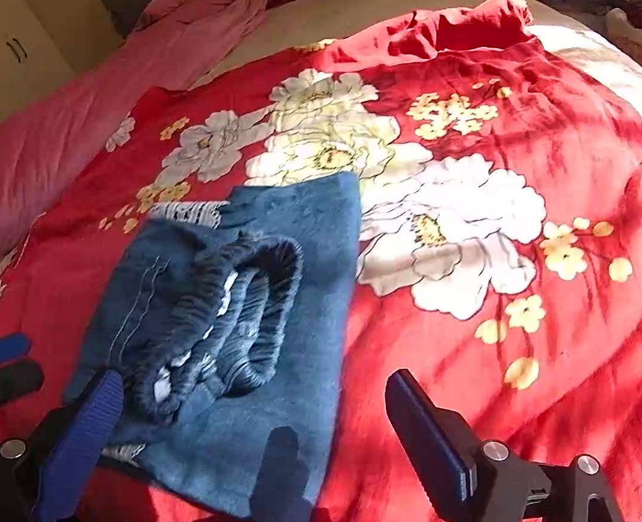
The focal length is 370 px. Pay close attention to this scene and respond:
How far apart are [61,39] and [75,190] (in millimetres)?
2721

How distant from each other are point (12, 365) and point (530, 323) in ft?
0.882

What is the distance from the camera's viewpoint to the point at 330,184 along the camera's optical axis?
0.880 ft

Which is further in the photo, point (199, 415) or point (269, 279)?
point (269, 279)

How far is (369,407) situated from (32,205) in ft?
2.320

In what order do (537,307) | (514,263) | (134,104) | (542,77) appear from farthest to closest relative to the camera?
1. (134,104)
2. (542,77)
3. (514,263)
4. (537,307)

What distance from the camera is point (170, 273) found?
0.230m

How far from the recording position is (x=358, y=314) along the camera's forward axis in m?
0.219

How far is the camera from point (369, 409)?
171 millimetres

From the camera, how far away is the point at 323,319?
0.207 metres

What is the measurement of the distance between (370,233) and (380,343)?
0.082 metres

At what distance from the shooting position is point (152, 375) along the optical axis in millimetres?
169

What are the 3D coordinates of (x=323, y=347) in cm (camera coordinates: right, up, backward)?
(0.2, -4.6, -19.5)

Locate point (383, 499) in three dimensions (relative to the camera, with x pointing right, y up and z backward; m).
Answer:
(0.033, -0.107, -0.142)

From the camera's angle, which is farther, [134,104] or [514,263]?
[134,104]

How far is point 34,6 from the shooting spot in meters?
1.694

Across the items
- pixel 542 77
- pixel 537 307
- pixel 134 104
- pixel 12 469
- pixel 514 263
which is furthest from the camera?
pixel 134 104

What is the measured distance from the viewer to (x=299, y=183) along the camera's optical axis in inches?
11.00

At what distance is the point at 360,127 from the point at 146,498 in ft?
1.194

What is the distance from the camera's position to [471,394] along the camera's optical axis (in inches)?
6.44

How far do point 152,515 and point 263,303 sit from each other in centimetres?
15.5

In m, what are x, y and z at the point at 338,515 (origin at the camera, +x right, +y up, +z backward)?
(0.014, -0.119, -0.145)

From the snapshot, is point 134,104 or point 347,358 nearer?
point 347,358
